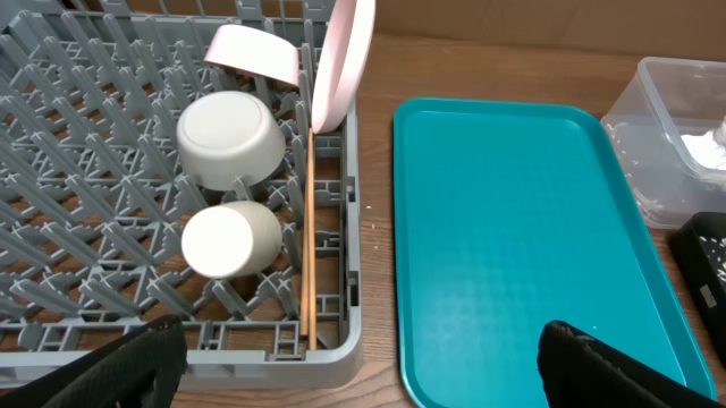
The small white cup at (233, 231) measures 5.9 centimetres across.
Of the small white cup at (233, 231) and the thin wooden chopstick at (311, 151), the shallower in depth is the small white cup.
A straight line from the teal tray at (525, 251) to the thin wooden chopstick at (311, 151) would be 27.5 centimetres long.
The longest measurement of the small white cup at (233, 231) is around 8.8 centimetres.
